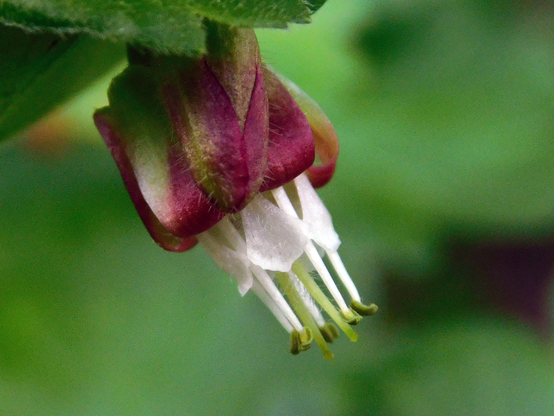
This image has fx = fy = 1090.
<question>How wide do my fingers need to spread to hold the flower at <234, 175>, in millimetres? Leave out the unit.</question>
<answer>8</answer>
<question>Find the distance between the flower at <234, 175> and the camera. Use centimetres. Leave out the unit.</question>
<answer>4.0</answer>
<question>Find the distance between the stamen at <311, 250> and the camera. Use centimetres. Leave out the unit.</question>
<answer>4.5</answer>
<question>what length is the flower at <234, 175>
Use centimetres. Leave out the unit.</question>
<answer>1.4</answer>
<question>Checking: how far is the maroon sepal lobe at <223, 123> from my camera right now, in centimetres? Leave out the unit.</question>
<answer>4.0</answer>
